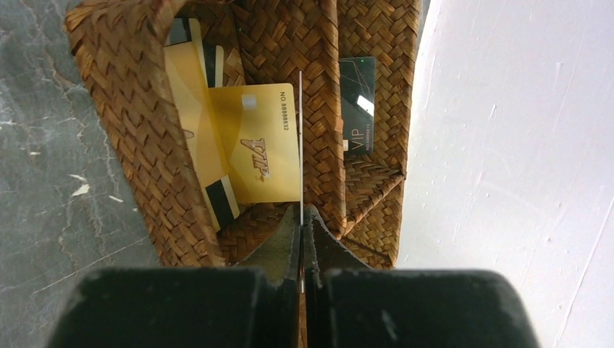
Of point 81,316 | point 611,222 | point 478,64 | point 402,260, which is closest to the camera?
point 81,316

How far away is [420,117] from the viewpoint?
1.455 ft

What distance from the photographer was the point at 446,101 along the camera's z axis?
16.59 inches

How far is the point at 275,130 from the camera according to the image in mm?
199

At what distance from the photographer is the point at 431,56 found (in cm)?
42.9

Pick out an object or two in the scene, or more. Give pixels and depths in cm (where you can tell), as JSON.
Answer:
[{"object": "basket", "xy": [129, 109], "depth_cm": 12.5}, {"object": "thin card", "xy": [300, 146]}, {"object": "gold cards", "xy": [254, 141], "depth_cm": 20.4}]

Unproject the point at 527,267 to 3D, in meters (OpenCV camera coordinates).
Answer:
(0.266, 0.110, 0.372)

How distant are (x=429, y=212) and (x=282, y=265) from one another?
407 mm

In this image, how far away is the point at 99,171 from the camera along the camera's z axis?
16.1 centimetres

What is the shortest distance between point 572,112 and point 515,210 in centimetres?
12.3

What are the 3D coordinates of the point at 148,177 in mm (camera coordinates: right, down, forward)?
(-73, 1, 145)

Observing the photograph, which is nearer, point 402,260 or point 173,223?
point 173,223

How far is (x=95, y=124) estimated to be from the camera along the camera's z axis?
0.508 ft

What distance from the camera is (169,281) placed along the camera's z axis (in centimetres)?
3.3

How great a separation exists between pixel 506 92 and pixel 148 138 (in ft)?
1.338

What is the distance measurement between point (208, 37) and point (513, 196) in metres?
0.382

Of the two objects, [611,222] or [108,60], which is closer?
[108,60]

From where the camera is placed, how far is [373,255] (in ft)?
1.099
